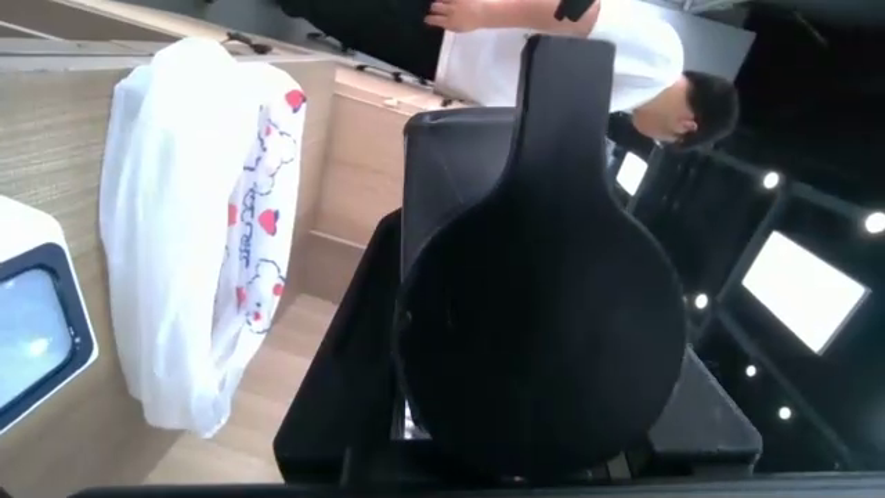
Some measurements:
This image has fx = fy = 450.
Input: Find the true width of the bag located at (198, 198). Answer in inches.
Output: 7.1 in.
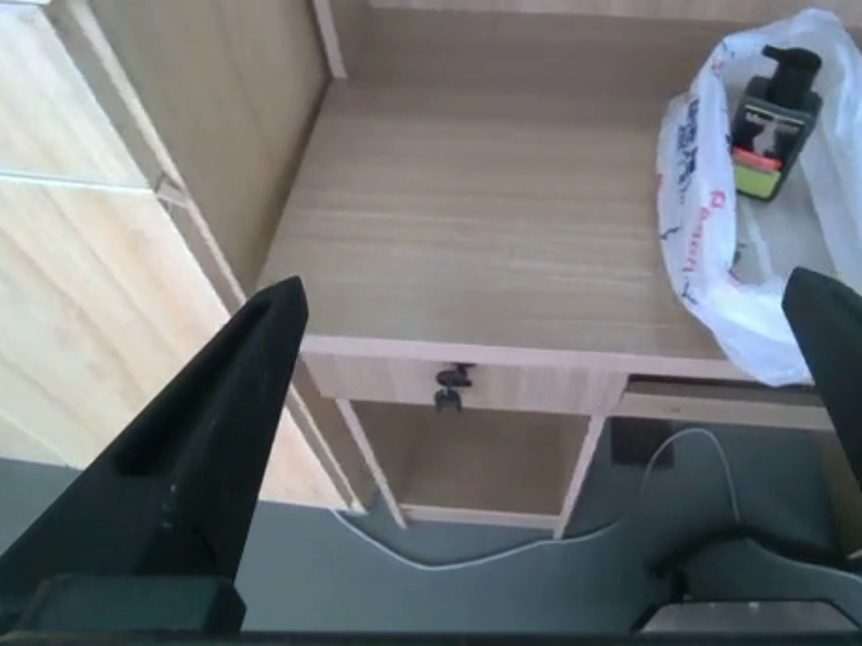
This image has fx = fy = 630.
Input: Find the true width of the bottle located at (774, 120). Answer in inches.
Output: 2.4 in.
